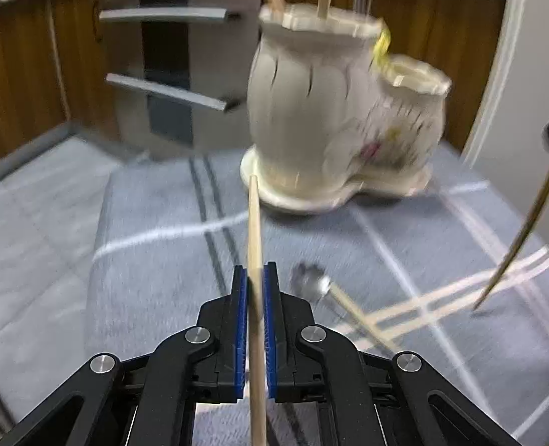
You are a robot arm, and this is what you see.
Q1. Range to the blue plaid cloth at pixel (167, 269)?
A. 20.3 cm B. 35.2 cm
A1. A.

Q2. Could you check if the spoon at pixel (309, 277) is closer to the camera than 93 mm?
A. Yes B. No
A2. B.

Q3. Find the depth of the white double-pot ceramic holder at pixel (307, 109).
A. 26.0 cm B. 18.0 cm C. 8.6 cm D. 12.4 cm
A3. B.

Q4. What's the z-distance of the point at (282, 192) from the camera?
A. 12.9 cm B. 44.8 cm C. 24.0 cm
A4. C.

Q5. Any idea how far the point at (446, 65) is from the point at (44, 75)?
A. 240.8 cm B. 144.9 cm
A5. B.

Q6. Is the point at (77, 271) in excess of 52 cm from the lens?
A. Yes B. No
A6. A.

